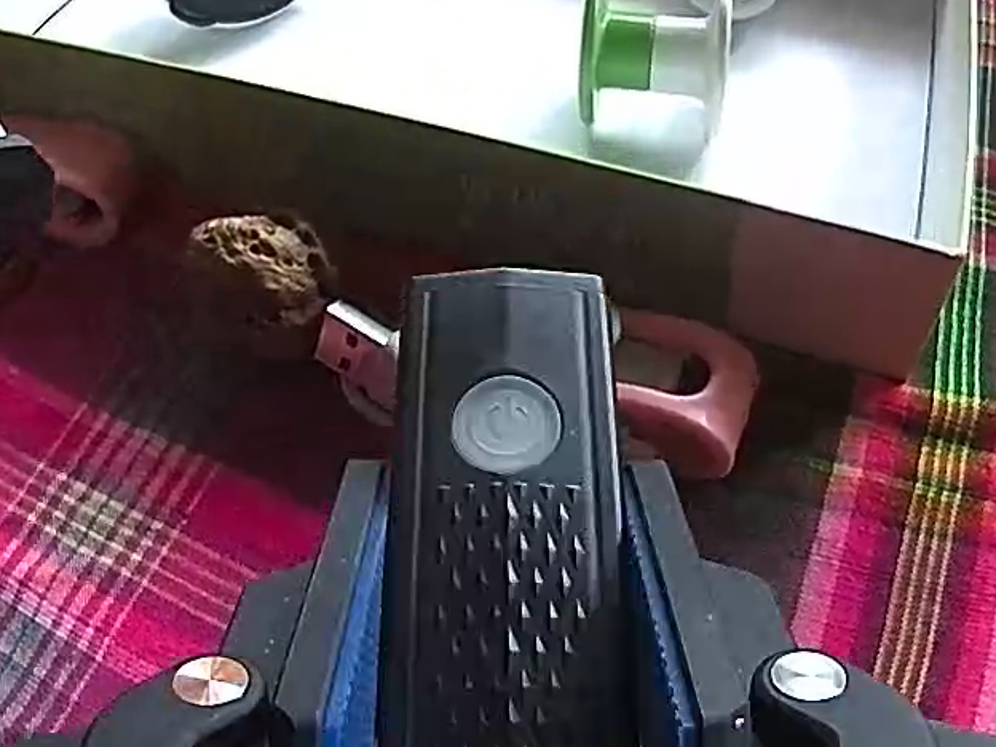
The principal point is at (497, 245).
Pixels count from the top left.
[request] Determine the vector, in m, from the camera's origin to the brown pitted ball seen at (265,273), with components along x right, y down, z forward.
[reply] (-0.039, 0.005, 0.165)
